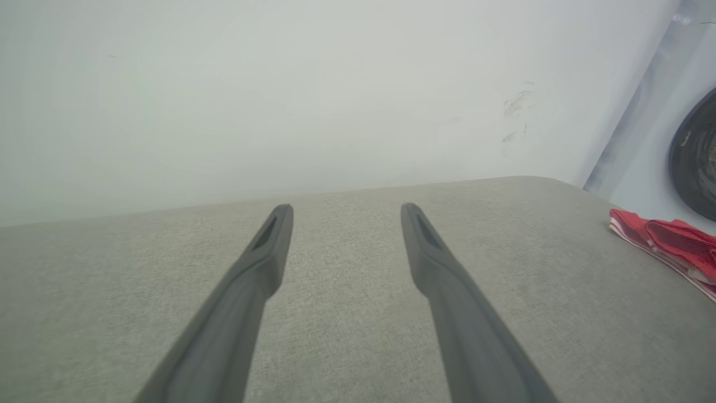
So how far away from us is the spot at pixel (636, 267) in this picture?
Answer: 0.313 m
How far is the spot at pixel (321, 276) from me, looking through this camera?
Answer: 0.251 m
What is the Euclidean distance between the spot at pixel (652, 127) and the spot at pixel (141, 106)?
Answer: 1.218 m
The spot at pixel (141, 106) and the spot at pixel (652, 127): which is further from the camera?
Answer: The spot at pixel (652, 127)
Distance of the spot at pixel (155, 161) from the lens?
Answer: 0.477 m
